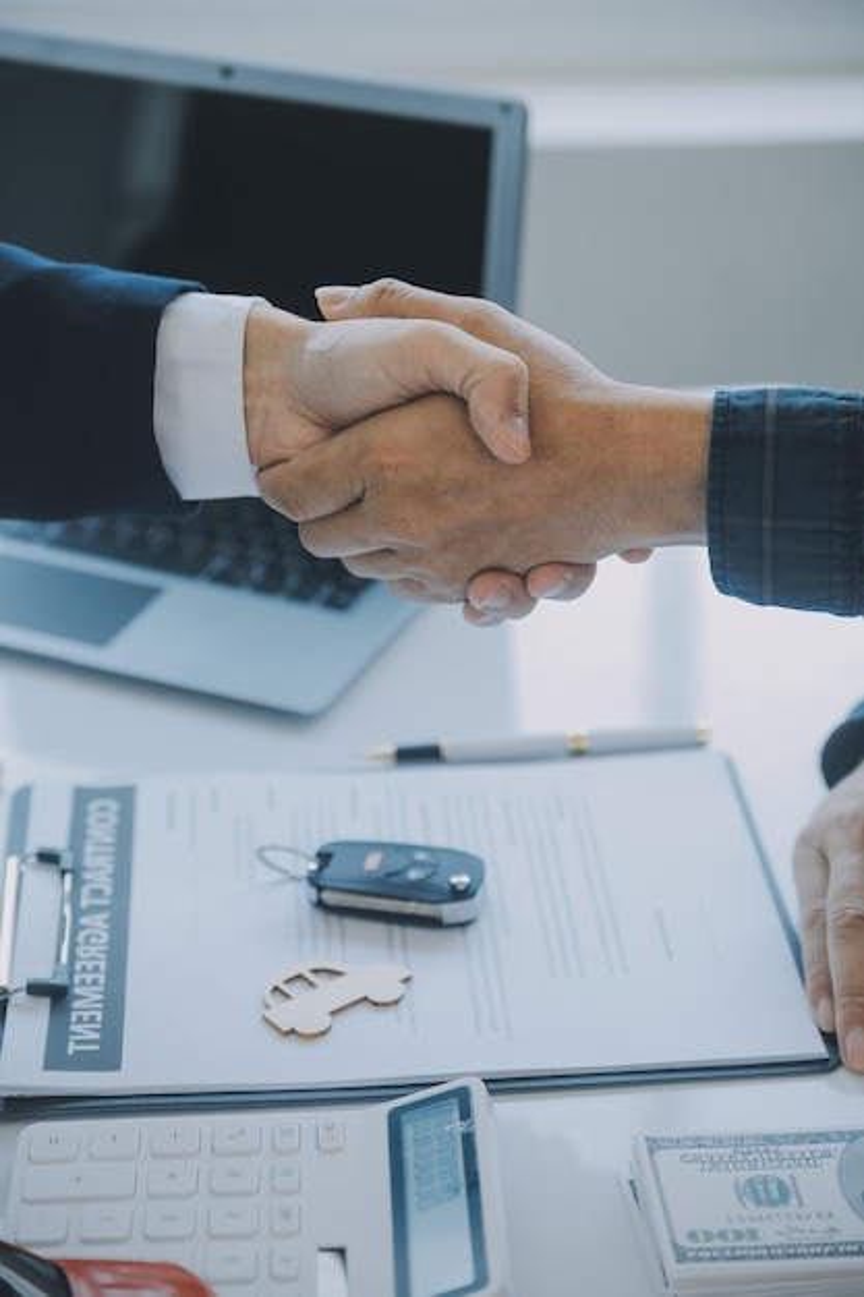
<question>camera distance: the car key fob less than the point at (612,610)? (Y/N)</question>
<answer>Y</answer>
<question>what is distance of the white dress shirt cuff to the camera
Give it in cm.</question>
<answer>107.5</answer>
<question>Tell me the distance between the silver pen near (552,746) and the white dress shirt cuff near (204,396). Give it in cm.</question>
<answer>20.2</answer>
